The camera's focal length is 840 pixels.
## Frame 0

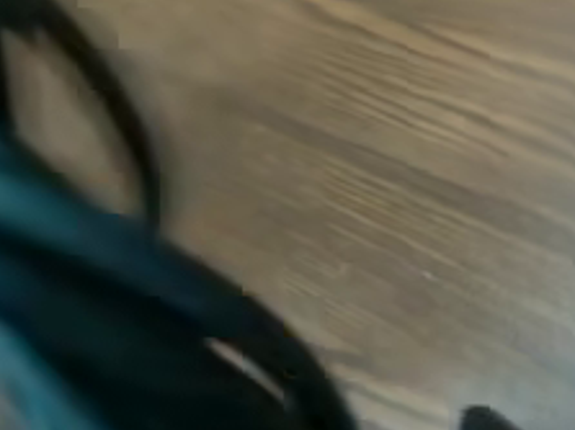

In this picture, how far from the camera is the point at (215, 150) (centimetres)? about 46.7 centimeters
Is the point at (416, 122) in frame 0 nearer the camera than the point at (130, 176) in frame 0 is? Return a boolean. true
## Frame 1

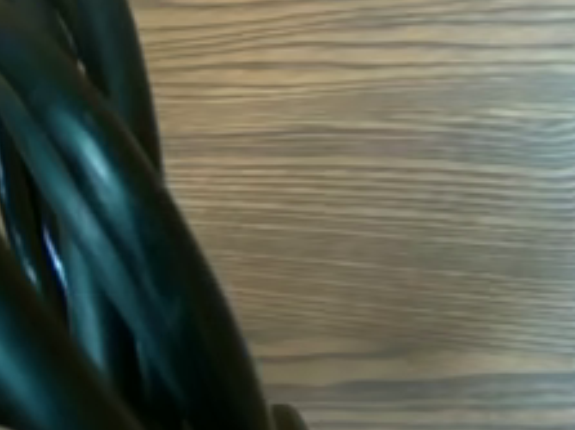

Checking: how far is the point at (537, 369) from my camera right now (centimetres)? about 32.3 centimeters
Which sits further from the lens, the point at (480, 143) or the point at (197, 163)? the point at (197, 163)
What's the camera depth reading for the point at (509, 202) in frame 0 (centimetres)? about 38.2 centimeters
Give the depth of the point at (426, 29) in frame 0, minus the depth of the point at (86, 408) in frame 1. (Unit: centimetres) 36.4 centimeters
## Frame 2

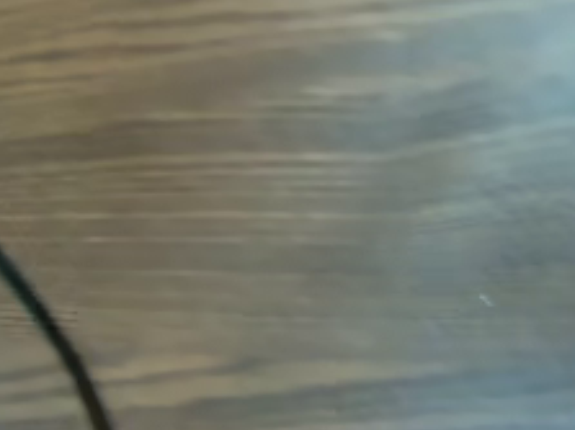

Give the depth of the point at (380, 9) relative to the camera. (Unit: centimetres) about 27.6 centimeters
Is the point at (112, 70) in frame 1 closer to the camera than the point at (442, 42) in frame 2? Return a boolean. true
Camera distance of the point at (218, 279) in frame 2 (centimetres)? about 31.6 centimeters
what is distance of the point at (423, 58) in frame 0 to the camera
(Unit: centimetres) about 42.6 centimeters
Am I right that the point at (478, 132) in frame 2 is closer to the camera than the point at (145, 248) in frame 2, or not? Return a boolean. true
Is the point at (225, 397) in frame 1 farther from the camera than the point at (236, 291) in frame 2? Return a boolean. false
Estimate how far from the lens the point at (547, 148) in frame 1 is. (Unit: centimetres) about 32.8 centimeters
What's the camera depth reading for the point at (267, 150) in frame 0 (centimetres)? about 45.2 centimeters
